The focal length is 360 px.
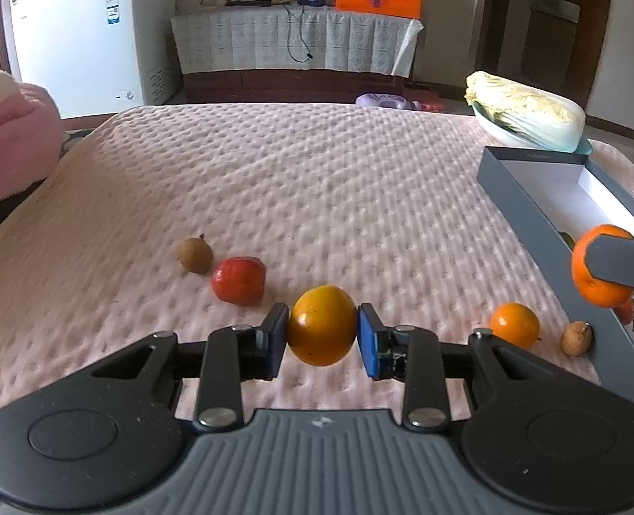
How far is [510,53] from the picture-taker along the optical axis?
2623 mm

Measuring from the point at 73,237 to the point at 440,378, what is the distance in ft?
1.04

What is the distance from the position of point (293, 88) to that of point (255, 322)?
1.65 m

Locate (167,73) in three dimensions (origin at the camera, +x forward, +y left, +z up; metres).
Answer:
(1.625, 0.829, 0.989)

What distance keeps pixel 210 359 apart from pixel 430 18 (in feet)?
7.13

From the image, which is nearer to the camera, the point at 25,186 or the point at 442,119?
the point at 25,186

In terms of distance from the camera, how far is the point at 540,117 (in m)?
0.40

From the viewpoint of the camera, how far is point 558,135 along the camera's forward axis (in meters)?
0.39

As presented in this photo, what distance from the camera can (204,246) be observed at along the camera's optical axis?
0.25m

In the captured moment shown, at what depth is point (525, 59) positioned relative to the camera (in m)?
2.61

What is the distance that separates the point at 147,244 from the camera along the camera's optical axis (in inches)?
10.54

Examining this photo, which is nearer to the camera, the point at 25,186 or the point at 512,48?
the point at 25,186

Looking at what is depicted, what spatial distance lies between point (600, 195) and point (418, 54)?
1.85 metres

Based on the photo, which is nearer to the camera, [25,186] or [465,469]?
[465,469]

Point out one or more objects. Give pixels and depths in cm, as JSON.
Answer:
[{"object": "yellow-orange fruit", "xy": [322, 332], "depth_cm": 13.4}, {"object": "grey box", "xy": [543, 221], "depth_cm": 24.7}, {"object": "cabbage", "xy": [528, 114], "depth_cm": 40.7}]

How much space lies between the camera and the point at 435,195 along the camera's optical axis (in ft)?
1.10

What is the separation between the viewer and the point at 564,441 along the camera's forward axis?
48 millimetres

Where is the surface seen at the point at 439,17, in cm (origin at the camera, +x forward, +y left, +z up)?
(161.3, -70.7, 136.9)
